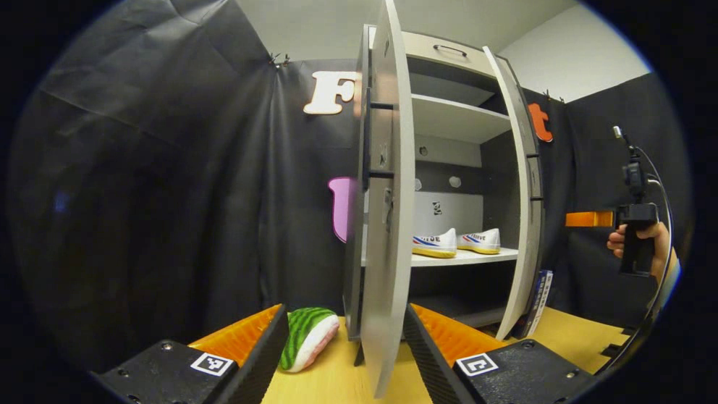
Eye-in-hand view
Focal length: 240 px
Q1. Could you estimate how far the surface at (x=229, y=205) is from the camera in cm? Digits only.
A1. 74.2

Q2. I need to know which is nearer the camera, the surface at (x=346, y=133) or the surface at (x=503, y=268).
A2. surface at (x=503, y=268)

Q3. Determine whether the surface at (x=292, y=259) is positioned at a distance of less than 200 cm from the camera. (yes/no)
A3. yes

Q4. Quick sanity check: the surface at (x=302, y=106) more than 60 cm out from the camera? (yes/no)
A4. yes

Q5. Work out how far the surface at (x=247, y=71) is from the camera's viewpoint. Give it in cm. Digits only.
A5. 69.7

